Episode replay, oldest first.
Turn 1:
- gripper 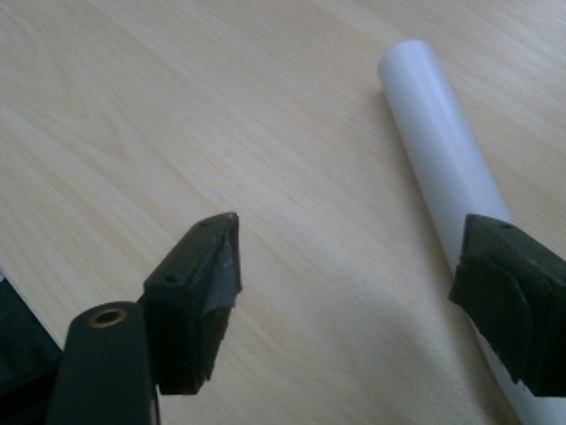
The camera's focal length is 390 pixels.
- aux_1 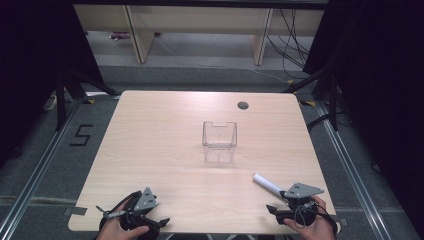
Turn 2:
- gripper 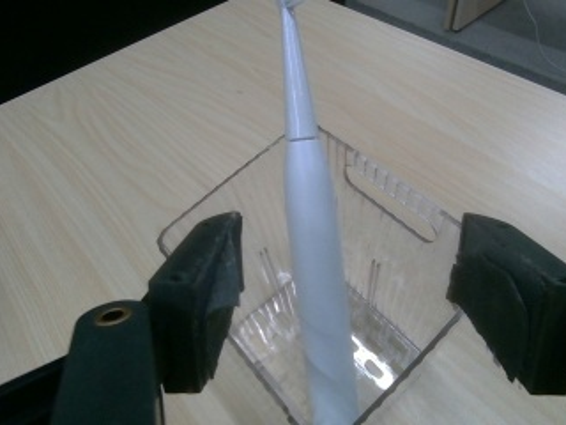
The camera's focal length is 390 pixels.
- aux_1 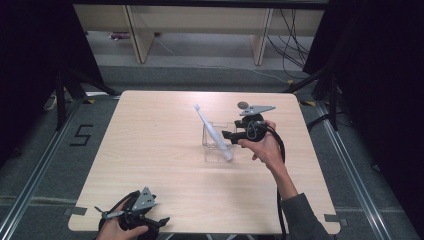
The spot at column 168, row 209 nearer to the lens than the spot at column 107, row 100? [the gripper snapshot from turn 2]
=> Yes
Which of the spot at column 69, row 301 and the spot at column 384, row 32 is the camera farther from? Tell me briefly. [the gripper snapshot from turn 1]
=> The more distant is the spot at column 384, row 32.
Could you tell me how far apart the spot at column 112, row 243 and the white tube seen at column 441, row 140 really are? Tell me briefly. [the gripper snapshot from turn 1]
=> They're about 13.5 cm apart.
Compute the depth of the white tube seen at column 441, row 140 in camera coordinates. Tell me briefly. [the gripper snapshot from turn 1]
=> The white tube seen at column 441, row 140 sits about 14.3 cm away.
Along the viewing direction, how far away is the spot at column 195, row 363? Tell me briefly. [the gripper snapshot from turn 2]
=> The camera is 7.1 cm from the spot at column 195, row 363.
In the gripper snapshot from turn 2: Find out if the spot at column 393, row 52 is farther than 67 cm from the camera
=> No
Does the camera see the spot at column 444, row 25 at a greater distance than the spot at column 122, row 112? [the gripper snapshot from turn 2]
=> Yes
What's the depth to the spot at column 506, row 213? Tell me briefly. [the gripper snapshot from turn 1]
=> About 13.2 cm from the camera.
